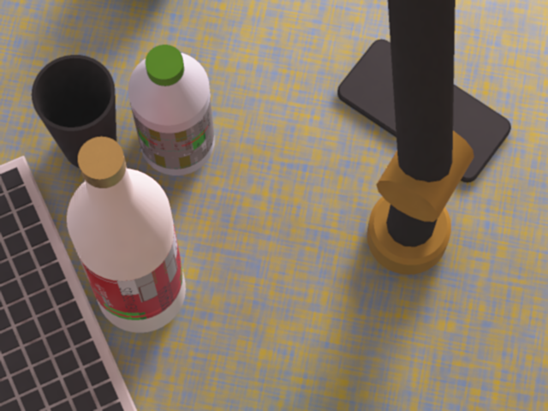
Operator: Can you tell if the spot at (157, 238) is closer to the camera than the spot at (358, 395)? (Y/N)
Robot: Y
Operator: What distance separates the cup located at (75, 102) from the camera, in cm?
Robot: 122.4 cm
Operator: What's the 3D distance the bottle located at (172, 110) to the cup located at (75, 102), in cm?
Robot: 13.0 cm
